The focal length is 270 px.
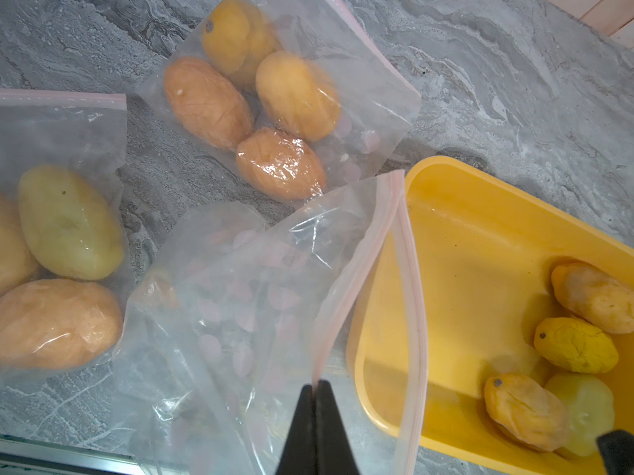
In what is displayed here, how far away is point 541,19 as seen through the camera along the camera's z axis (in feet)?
1.387

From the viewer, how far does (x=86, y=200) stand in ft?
0.682

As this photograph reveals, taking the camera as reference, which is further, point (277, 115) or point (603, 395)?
point (603, 395)

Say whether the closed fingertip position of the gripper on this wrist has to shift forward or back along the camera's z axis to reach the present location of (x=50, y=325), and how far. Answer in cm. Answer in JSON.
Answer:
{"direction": "forward", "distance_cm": 9.4}

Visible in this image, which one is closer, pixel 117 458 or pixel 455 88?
pixel 117 458

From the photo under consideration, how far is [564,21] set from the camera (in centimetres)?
43.5

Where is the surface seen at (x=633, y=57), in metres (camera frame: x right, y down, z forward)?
(0.537, -0.287, 0.461)

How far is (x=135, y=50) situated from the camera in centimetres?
28.3

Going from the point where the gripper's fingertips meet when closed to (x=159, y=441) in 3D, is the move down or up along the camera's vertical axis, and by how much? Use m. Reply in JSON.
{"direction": "down", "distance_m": 0.123}

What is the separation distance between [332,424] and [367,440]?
0.862 feet

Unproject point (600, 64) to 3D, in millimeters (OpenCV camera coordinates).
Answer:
(462, -263, 440)

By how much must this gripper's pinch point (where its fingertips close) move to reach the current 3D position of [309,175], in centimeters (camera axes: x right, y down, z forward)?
(-0.7, -10.7, 16.2)

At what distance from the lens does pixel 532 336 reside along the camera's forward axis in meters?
0.339

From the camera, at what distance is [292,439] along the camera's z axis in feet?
0.222

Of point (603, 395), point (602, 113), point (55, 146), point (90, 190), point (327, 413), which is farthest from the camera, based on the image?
point (602, 113)

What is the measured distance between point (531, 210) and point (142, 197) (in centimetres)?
40.8

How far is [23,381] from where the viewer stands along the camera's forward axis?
0.735 feet

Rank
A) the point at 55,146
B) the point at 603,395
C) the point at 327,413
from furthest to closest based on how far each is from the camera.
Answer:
the point at 603,395 → the point at 55,146 → the point at 327,413

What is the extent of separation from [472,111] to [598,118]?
0.771 feet

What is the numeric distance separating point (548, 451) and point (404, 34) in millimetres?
488

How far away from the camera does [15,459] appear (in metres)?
0.216

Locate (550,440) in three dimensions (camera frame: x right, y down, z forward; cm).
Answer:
(23.5, 19.1, 26.4)

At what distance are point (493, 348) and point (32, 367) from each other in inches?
17.59

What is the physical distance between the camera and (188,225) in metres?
0.268

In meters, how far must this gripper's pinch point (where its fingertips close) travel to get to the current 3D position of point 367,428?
0.240

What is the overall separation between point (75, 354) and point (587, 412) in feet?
1.635

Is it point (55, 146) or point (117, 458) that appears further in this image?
point (55, 146)
